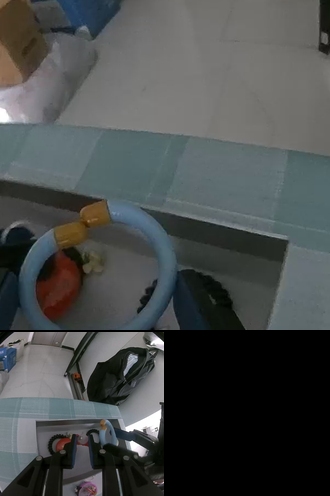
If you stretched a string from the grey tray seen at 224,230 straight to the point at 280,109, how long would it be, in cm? 72.8 cm
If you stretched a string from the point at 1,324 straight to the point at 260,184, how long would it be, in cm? 16.9 cm
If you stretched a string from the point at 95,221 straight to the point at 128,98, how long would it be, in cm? 84.1 cm
